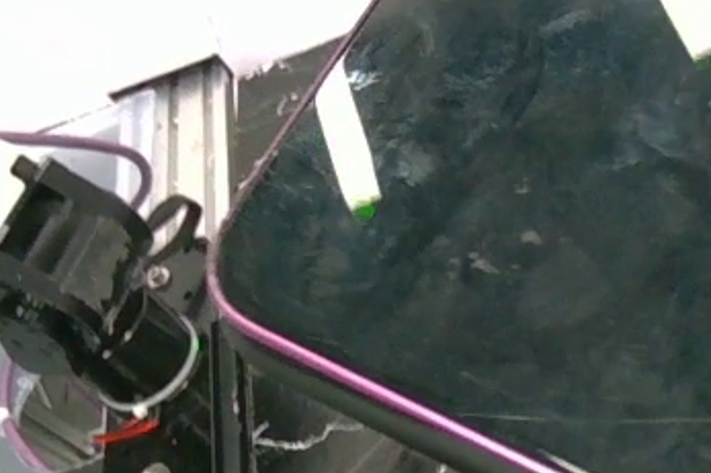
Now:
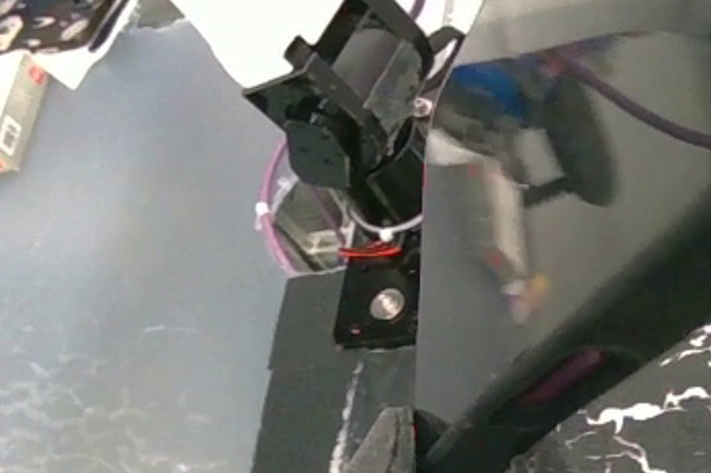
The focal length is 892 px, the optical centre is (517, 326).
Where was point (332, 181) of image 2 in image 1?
[56, 370]
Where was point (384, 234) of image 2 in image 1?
[137, 410]
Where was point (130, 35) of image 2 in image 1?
out of view
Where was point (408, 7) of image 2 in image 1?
[128, 185]
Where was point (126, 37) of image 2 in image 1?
out of view
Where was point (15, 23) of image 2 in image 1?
out of view
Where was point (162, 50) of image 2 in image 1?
out of view
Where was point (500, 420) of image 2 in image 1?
moved
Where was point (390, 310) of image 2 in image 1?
out of view
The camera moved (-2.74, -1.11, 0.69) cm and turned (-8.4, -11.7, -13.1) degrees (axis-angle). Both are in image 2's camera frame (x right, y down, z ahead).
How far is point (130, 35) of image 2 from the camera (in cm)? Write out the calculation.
In image 1: out of view, so can't triangulate
Depth ≈ 76.9 cm
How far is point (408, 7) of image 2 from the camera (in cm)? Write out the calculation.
In image 1: (128, 185)
Lens distortion: small
With the camera's turn undone = (128, 185) rotated by (8.4, 11.7, 13.1) degrees = (372, -3)
Disparity in x = 372 − 408 = -36 px
Pixels from centre = 372 − 517 = -145 px
Depth = (focal length × move right − pixels from centre × move ahead) / disparity = (892 × (-2.74) − (-145) × 0.69) / (-36) = (-2444.08 − (-100.05)) / (-36) = -2344.03 / (-36) = 65.1 cm
